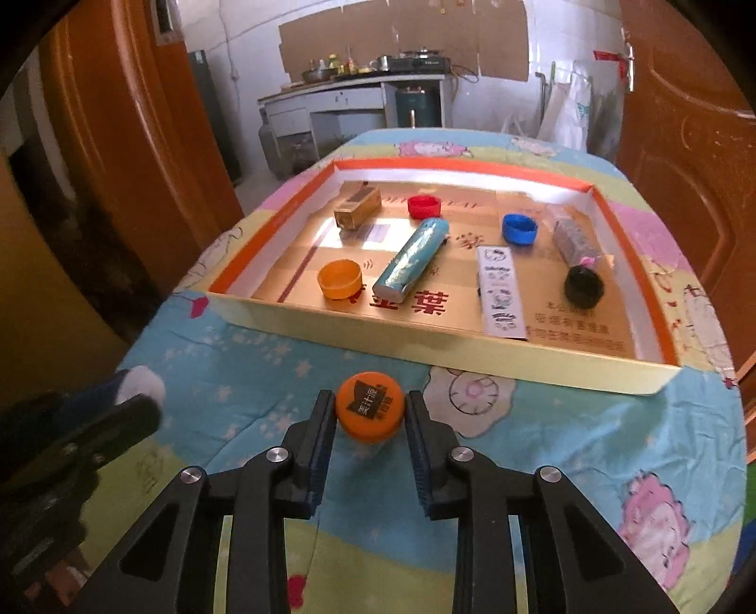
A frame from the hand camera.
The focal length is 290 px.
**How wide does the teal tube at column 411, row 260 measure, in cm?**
Roughly 2.2 cm.

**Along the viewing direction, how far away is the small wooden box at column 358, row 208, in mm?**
238 mm.

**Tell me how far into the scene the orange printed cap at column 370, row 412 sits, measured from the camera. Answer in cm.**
11.4 cm.

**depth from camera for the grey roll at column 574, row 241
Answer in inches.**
Roughly 6.8 in.

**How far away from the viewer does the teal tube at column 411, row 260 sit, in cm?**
I'd say 19.0 cm.

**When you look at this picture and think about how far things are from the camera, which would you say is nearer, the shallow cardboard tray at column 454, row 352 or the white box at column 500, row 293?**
It looks like the shallow cardboard tray is nearer.

